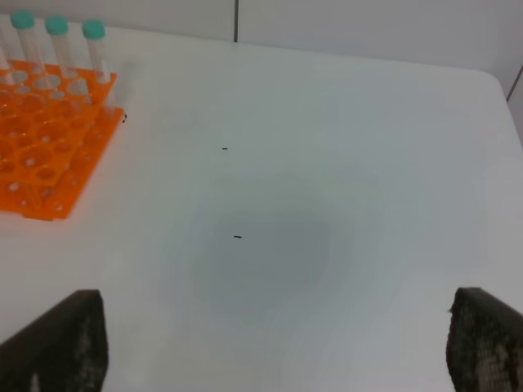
Check whether the rack seen at x=40, y=147 lies right of the TCP. No
In the direction the gripper is pointing, how far off is the rack seen at x=40, y=147, in metres? 0.355 m
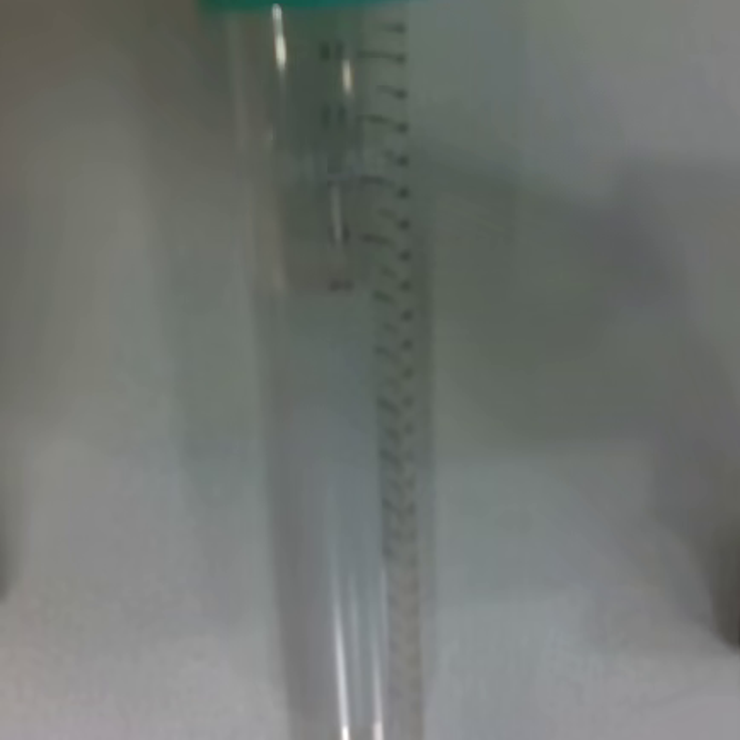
In the direction the gripper is pointing, how far off is the test tube, in metres? 0.018 m
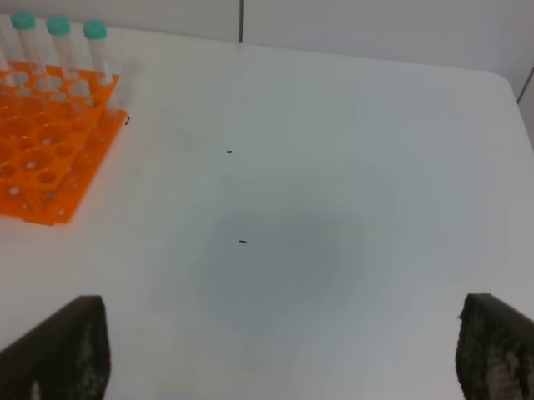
In the direction the gripper is pointing, how far off is the rack seen at x=42, y=159, in metres? 0.352 m
